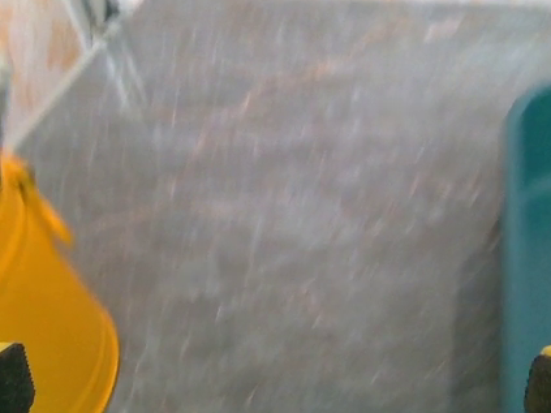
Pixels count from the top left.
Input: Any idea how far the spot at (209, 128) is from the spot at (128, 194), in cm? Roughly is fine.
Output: approx 7 centimeters
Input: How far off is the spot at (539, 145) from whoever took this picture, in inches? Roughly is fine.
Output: The depth is 10 inches.
